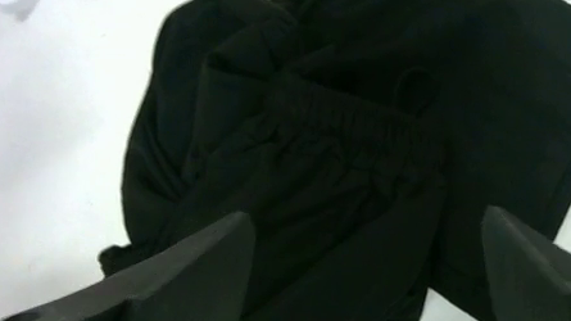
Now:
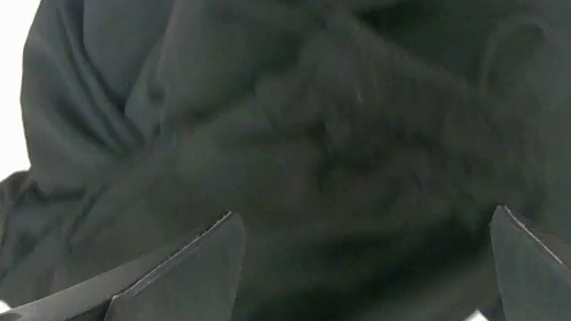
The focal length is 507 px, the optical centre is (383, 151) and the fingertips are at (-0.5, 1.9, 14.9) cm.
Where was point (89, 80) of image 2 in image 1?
[160, 160]
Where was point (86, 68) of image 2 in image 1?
[159, 153]
